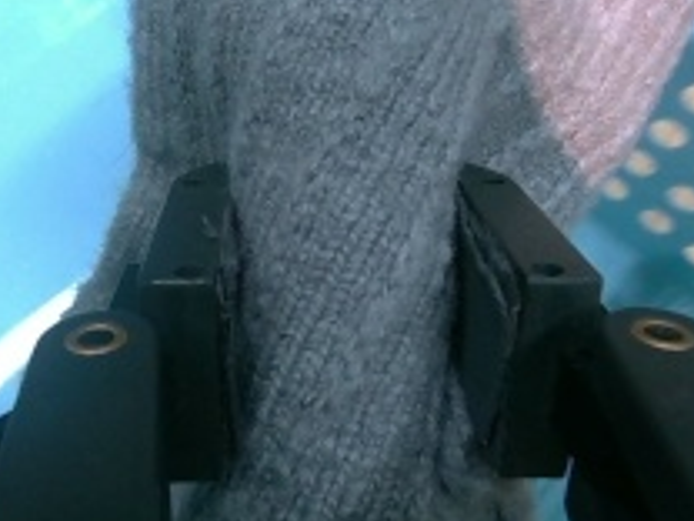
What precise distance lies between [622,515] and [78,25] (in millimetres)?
240

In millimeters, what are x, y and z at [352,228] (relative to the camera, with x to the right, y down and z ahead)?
(0, -4, 88)

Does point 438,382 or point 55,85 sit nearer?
point 438,382

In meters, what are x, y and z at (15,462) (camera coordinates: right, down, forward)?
(-0.027, 0.016, 0.056)

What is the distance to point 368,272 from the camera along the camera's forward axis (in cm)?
8.8

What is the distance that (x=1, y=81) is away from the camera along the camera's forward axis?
240mm

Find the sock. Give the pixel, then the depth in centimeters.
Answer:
[368,108], 8.8 centimeters

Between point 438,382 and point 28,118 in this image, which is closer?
point 438,382

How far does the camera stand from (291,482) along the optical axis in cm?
8.7

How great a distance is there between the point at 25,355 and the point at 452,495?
16.1 centimetres

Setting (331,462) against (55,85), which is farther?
(55,85)

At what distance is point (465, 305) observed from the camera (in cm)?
9.3

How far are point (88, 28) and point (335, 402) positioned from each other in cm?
20.8

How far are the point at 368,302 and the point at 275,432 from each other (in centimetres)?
1.9

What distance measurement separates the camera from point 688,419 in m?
0.065

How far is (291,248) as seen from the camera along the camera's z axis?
8.8 centimetres

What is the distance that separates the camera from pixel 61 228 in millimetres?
224

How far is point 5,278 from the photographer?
21.8cm
